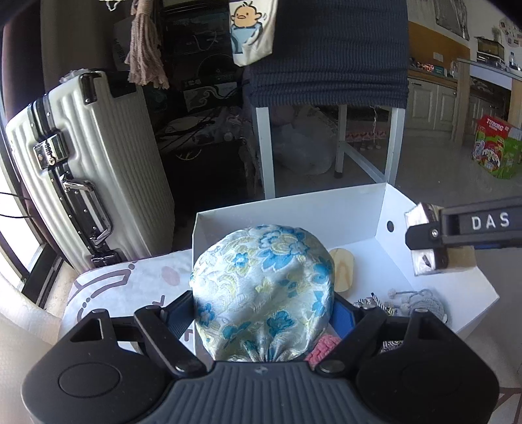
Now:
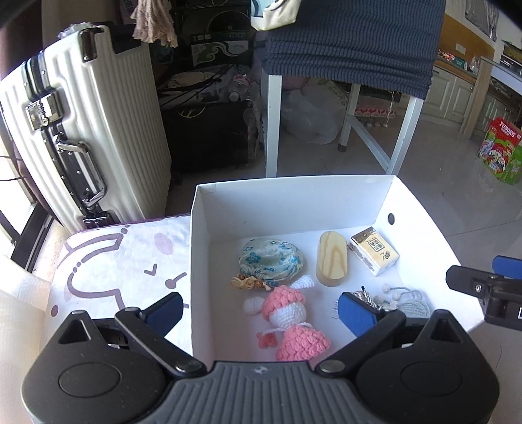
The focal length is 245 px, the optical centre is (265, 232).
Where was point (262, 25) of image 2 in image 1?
[243, 61]
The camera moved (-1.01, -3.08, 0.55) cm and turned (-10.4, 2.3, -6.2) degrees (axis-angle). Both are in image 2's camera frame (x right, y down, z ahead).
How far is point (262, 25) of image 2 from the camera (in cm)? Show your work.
Same point in image 1: (243, 61)
Lens distortion: too large to triangulate
Depth: about 25.1 cm
